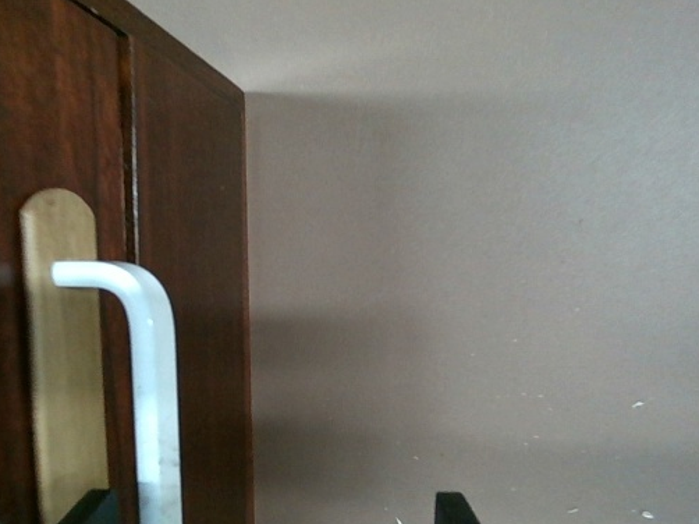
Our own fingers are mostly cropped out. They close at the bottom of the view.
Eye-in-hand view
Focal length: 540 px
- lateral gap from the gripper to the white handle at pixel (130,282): left by 4 cm
